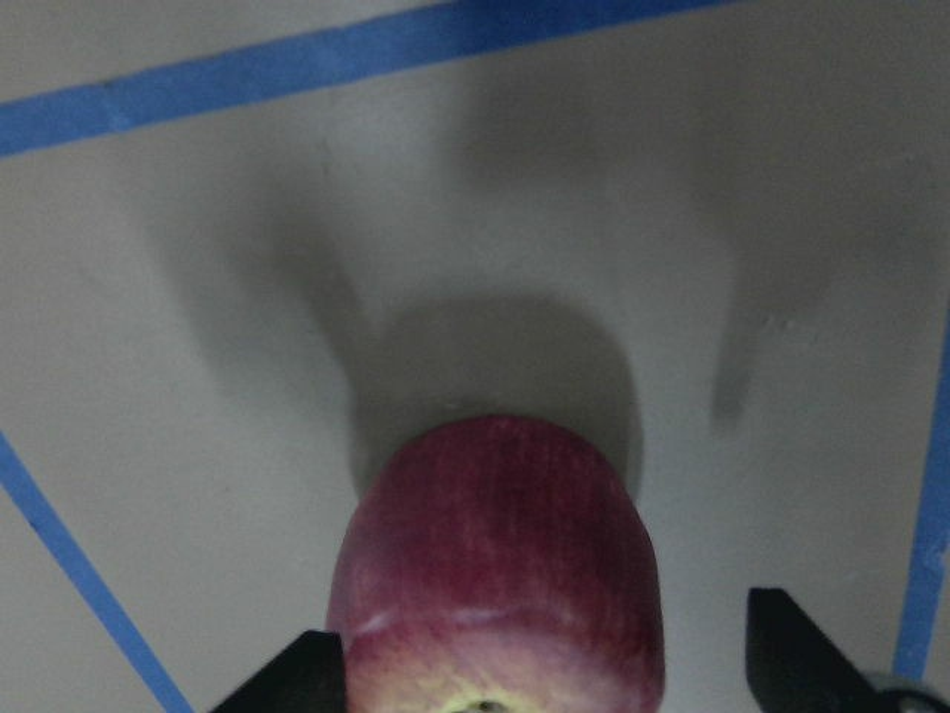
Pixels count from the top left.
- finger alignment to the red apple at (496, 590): 0.9 centimeters to the left, 1.6 centimeters up
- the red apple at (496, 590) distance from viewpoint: 13.3 centimeters
